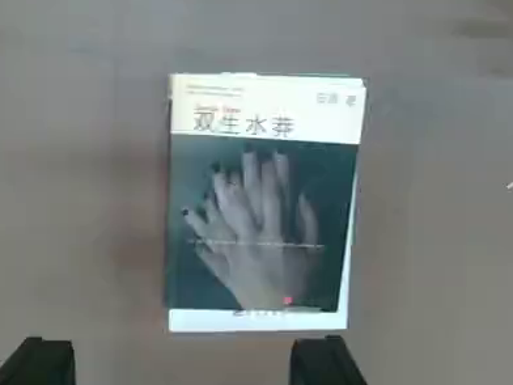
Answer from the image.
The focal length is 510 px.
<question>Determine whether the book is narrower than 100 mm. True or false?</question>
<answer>False</answer>
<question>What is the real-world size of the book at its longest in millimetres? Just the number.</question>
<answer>235</answer>
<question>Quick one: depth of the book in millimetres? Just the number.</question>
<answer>439</answer>
